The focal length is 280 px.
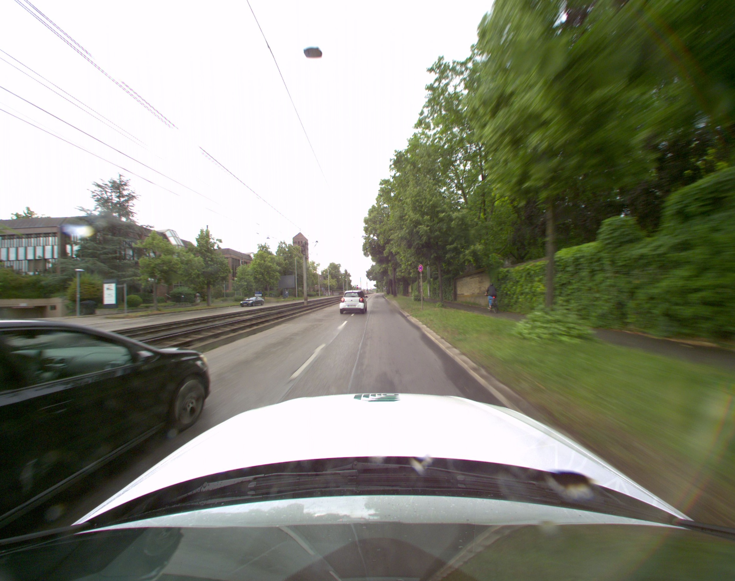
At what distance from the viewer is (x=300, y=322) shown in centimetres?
1394

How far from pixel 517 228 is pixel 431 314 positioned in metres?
8.72

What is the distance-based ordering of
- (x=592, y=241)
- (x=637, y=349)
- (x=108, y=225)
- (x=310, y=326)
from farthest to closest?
(x=108, y=225) > (x=310, y=326) > (x=592, y=241) > (x=637, y=349)

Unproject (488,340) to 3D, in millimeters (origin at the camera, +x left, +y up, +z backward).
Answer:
(-2860, -1255, -6782)

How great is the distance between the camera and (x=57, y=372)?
2053mm

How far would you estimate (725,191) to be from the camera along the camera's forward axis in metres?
6.03

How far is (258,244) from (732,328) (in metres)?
68.1

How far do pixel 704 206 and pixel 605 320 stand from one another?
3.55 meters

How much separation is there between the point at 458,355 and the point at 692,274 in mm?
5436

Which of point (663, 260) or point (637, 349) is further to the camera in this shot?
point (663, 260)

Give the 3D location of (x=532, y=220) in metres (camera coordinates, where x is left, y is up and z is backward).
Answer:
(-9.53, 4.02, -16.41)

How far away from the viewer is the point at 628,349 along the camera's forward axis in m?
5.13

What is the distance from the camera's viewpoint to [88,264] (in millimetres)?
28905

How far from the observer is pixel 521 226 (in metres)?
17.8

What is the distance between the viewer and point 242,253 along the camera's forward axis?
226 feet

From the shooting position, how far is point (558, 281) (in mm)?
10871

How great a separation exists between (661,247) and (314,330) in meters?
10.8

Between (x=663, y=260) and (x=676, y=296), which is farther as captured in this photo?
(x=663, y=260)

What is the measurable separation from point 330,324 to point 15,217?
69.1m

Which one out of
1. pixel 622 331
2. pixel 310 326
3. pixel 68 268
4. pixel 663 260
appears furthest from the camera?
pixel 68 268

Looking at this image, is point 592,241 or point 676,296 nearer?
point 676,296

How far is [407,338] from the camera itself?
8.55 meters

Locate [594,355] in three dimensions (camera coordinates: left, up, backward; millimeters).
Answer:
(-3916, -1149, -4845)
